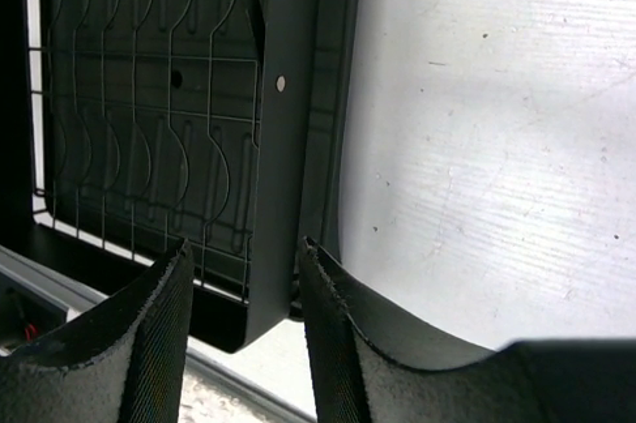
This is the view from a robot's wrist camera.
Operator: how much further does the gripper need to advance to be level with the dish rack at pixel <161, 45>
A rough figure will do.
Robot: 25 centimetres
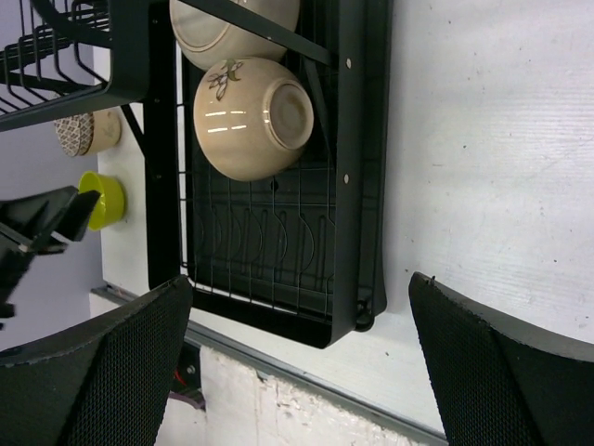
Operator: how much further does the gripper need to advance to be level with the cream bowl at pixel <252, 107>
A rough figure will do.
Robot: 18 centimetres
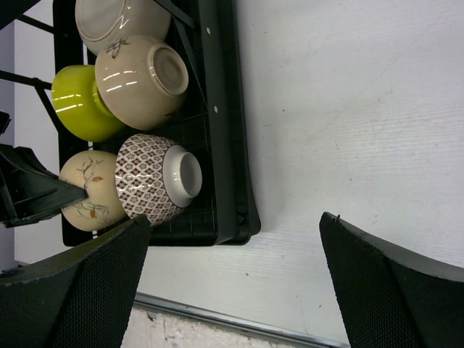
Operator: how much further does the gripper need to advance to be level with the lime-yellow bowl at pixel <80, 106>
A rough figure will do.
Robot: 23 centimetres
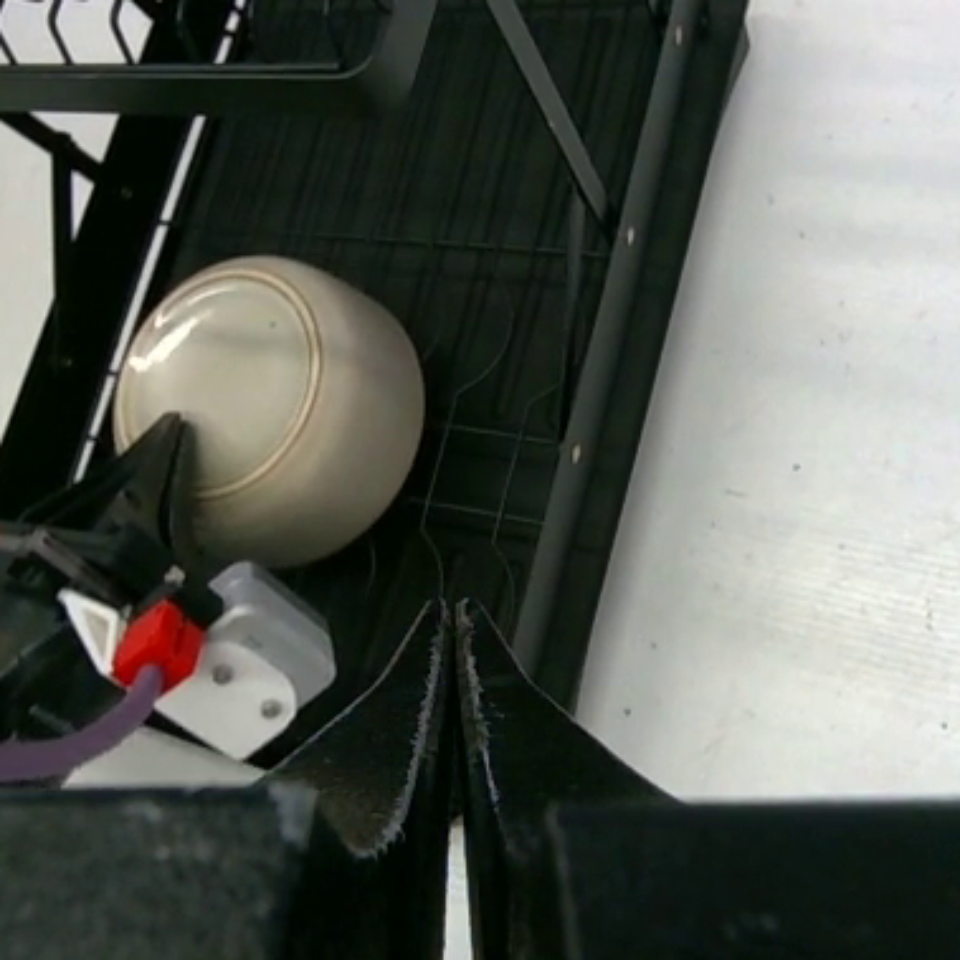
Operator: how much further does the gripper need to advance to be level with the dish rack at pixel <409, 77>
A rough figure will do.
Robot: 15 centimetres
